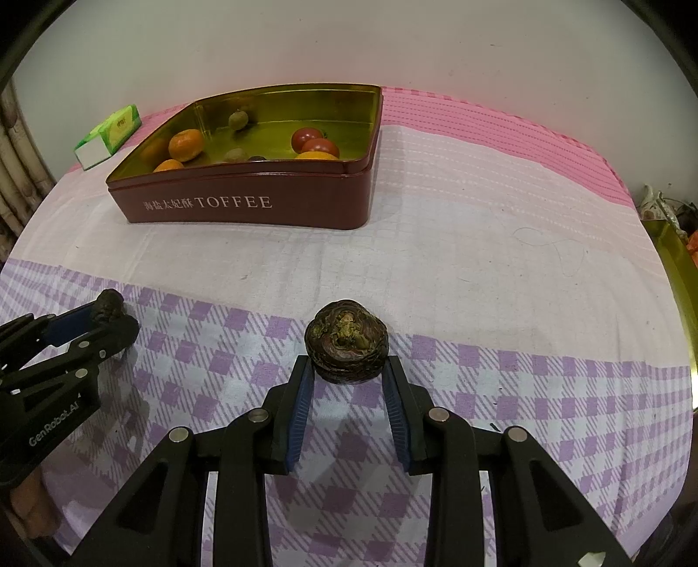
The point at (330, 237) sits seventeen centimetres from the camera.
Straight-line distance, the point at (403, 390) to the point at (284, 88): thirty-one centimetres.
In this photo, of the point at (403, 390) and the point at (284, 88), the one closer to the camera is the point at (403, 390).
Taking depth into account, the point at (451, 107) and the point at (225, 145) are thirty-one centimetres apart.
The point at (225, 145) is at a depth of twenty-five centimetres.
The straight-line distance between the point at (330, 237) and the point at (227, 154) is thirteen centimetres.
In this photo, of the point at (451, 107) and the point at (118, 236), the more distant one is the point at (451, 107).
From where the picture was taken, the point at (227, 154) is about twenty centimetres away.
